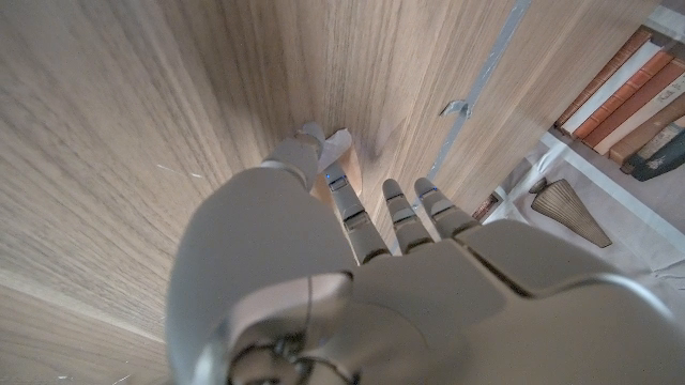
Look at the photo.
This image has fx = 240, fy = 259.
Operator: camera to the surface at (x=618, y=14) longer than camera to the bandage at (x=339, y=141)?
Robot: Yep
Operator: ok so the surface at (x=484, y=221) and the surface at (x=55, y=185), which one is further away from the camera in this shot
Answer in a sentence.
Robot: My answer is the surface at (x=484, y=221).
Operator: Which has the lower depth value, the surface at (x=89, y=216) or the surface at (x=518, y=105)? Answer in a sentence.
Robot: The surface at (x=89, y=216) sits closer.
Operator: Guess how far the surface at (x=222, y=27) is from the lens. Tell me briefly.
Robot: Close to 4.0 in.
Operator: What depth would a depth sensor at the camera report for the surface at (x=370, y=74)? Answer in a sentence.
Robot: That's 6.1 in.
